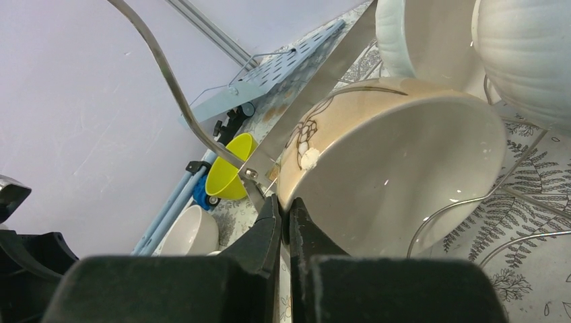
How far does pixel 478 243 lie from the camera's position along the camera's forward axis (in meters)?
0.191

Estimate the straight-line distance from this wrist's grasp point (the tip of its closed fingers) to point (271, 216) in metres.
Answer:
0.040

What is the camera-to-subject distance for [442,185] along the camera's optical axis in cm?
17.4

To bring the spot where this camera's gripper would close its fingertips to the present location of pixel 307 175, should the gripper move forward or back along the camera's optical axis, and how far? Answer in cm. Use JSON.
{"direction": "back", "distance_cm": 3.3}

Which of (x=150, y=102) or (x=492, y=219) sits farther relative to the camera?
(x=150, y=102)

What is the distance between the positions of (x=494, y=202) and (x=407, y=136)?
8.7 cm

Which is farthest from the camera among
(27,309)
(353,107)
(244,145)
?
(244,145)

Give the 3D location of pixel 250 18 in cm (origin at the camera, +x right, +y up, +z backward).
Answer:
(-9.3, 36.5, -72.2)

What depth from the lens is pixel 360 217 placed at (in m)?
0.187

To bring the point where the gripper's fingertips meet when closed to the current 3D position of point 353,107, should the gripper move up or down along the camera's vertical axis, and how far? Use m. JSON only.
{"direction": "up", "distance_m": 0.042}

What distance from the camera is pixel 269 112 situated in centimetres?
58.3

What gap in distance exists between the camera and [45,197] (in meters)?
0.612

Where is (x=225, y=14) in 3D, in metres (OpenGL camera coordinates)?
(-0.161, 0.387, -0.744)

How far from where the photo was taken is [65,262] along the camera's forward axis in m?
0.310

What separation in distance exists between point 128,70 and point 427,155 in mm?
736

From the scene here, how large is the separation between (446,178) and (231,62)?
0.784 meters

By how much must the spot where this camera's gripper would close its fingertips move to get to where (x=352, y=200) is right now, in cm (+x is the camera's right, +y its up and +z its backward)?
(4.2, -0.4, -3.6)

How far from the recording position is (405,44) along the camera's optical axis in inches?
6.31

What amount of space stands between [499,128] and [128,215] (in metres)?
0.760

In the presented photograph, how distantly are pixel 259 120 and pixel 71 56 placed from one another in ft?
1.459

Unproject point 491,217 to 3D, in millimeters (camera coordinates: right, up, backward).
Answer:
(137, -35, -194)

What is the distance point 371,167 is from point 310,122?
70mm

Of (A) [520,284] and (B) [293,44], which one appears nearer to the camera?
(A) [520,284]

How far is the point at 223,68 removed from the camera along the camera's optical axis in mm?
832

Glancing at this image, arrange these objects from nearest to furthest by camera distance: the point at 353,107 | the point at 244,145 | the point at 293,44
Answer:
the point at 353,107 < the point at 244,145 < the point at 293,44

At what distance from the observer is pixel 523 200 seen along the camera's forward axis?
0.185 meters

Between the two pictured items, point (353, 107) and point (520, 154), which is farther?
point (520, 154)
